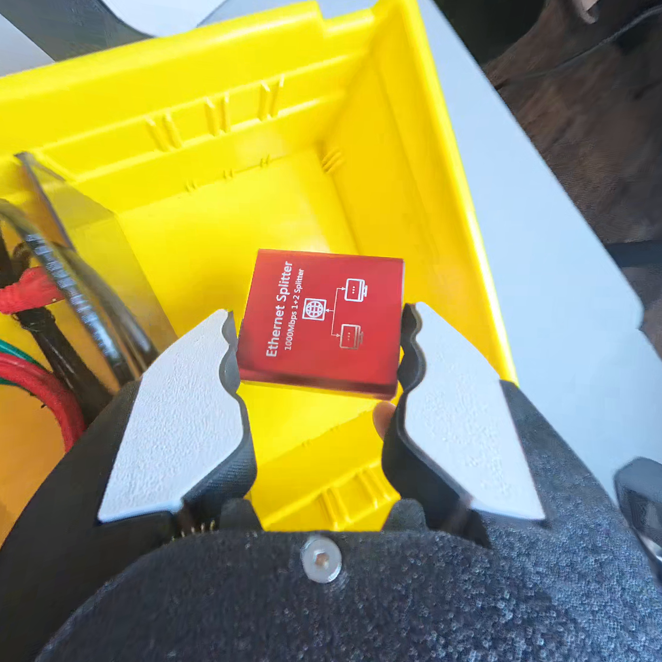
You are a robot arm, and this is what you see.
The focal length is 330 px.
nearer of the yellow bin located at (x=228, y=90) and point (x=148, y=375): point (x=148, y=375)
nearer of the small red switch located at (x=321, y=321) and point (x=348, y=578): point (x=348, y=578)
nearer of point (x=265, y=104) and point (x=425, y=509): point (x=425, y=509)
nearer of point (x=338, y=380) and point (x=175, y=524): point (x=175, y=524)
point (x=87, y=84) depth value: 9.4 cm
